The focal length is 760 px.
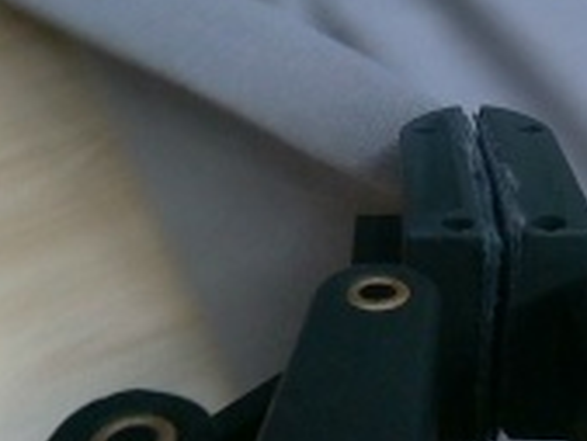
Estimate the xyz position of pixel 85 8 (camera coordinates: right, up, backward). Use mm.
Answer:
(-60, 62, -224)

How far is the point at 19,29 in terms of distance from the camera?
0.273 metres

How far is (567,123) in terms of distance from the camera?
253 mm

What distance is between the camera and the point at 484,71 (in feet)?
0.868

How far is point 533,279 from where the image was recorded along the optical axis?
80 mm

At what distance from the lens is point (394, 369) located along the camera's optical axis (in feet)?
0.207

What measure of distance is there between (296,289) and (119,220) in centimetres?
6.0

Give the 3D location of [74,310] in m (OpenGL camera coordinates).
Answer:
(-0.057, -0.023, -0.214)

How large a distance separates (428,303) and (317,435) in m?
0.019

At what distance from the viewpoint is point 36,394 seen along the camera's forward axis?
0.661 feet

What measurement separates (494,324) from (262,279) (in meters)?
0.130

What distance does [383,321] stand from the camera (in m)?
0.069

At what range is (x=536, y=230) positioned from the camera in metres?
0.079

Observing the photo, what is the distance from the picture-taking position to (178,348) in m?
0.208

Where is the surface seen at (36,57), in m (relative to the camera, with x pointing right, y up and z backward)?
(-0.086, 0.056, -0.266)

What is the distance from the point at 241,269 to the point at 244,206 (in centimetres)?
1.8

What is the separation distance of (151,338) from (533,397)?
141 mm
